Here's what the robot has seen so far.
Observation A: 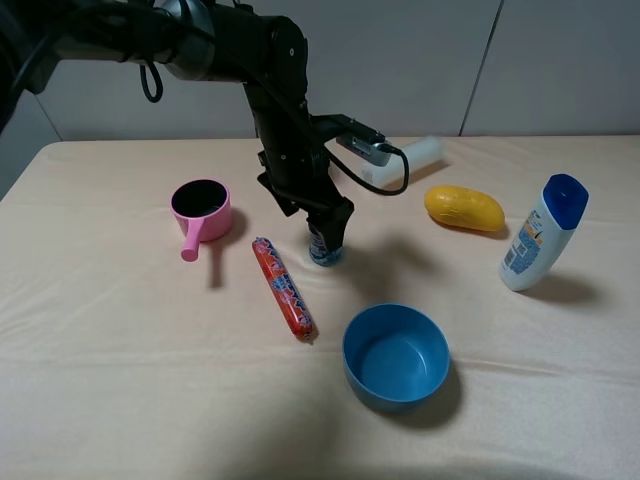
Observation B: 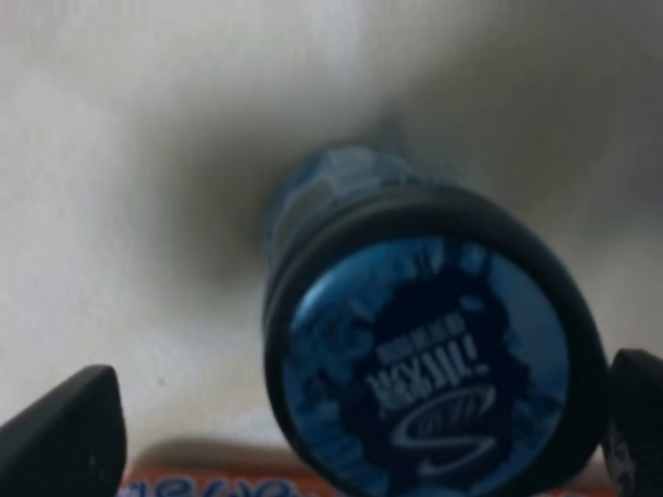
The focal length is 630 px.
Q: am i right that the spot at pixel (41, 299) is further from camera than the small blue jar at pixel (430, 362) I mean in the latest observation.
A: Yes.
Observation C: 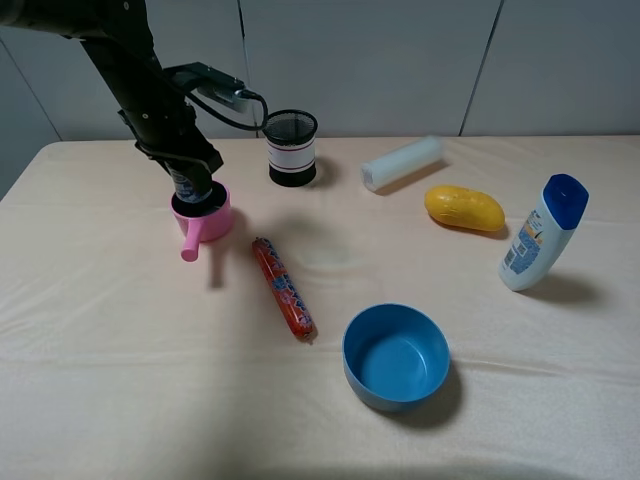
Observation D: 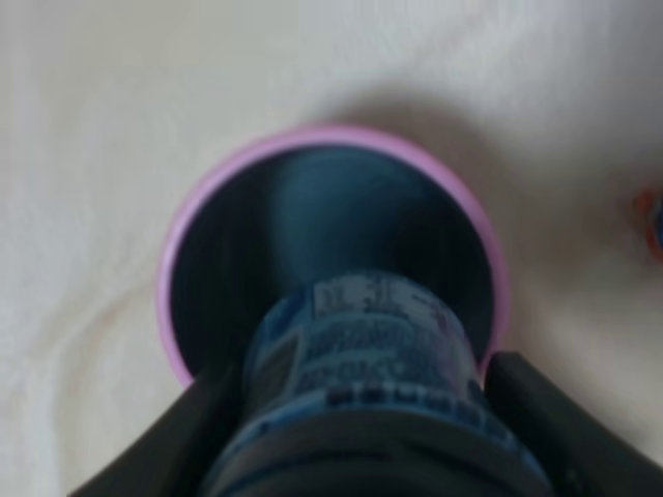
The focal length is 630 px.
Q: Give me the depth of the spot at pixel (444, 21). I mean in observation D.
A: ~19.1 centimeters.
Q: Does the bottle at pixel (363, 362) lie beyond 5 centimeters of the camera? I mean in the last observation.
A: Yes.
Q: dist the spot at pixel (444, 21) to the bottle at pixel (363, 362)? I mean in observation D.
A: ~13.2 centimeters.
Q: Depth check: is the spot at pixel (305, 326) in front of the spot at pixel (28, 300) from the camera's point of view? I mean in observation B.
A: Yes.
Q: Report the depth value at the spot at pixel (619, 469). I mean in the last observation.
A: ~8.1 centimeters.
